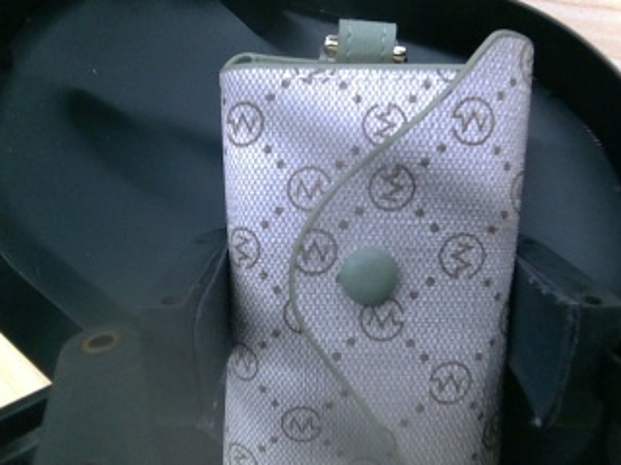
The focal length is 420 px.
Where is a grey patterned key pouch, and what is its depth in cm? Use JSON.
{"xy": [375, 144], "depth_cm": 7.4}
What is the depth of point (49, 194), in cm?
19.0
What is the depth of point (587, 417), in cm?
7.0
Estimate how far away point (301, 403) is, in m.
0.08
